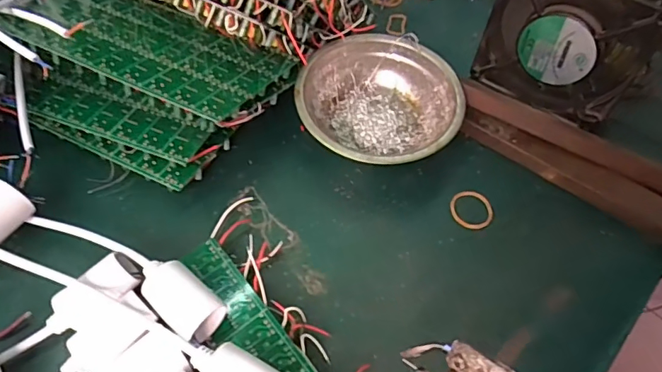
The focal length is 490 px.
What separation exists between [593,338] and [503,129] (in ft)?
0.557

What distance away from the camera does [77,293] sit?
0.276 m

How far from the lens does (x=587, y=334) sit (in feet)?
1.026

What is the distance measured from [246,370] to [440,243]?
0.165 meters

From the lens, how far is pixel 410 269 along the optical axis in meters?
0.335

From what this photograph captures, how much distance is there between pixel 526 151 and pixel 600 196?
2.47 inches

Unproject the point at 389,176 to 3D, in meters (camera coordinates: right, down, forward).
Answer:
(0.046, -0.007, 0.381)

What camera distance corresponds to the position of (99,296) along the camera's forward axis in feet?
0.905

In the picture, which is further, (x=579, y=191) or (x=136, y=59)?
(x=579, y=191)

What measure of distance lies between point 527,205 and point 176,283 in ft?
0.844

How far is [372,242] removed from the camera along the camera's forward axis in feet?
1.136

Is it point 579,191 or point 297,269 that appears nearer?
point 297,269

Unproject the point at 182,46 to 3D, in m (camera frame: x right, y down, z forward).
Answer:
(-0.111, -0.104, 0.360)

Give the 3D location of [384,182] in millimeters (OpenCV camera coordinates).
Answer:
(41, -3, 378)

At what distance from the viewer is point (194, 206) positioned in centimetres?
35.5

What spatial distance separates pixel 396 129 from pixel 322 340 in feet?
0.612

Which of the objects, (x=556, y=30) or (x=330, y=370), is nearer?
(x=330, y=370)

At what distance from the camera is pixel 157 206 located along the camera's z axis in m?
0.351

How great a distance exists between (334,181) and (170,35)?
168 millimetres

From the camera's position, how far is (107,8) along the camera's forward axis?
38.7 cm

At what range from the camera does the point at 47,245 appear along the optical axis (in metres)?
0.321

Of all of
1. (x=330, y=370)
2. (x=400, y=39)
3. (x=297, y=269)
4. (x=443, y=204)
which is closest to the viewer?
(x=330, y=370)

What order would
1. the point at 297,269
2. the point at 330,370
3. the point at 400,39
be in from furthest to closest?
the point at 400,39, the point at 297,269, the point at 330,370
